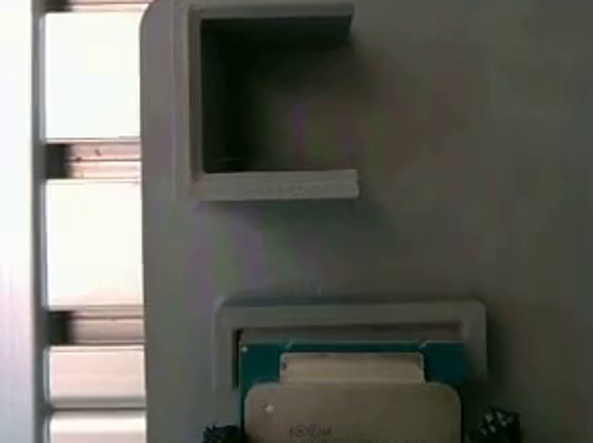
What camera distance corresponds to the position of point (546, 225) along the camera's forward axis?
0.18m

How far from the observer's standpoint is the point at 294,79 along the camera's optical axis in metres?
0.18

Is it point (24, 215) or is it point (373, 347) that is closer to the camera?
point (373, 347)

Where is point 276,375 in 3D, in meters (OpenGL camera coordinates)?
(-0.004, -0.031, -0.162)

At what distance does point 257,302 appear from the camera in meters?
0.18

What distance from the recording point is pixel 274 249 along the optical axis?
181 mm

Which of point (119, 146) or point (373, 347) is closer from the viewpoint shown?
point (373, 347)

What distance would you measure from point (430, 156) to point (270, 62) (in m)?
0.04

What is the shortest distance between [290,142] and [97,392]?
0.248ft

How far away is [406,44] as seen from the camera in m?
0.18

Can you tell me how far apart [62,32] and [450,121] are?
0.310ft

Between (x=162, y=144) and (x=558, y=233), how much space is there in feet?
0.31

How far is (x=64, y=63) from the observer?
7.29 inches

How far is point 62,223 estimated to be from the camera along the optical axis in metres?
0.19

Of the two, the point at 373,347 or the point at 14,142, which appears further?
the point at 14,142

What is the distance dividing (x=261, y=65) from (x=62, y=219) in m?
0.06

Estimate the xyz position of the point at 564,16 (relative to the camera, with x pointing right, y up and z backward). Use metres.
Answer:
(0.062, 0.047, -0.175)

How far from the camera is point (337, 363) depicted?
0.532 ft

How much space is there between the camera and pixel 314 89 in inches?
7.04

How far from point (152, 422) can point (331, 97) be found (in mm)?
85

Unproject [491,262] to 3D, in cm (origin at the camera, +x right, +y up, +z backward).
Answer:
(4.5, -0.9, -18.0)
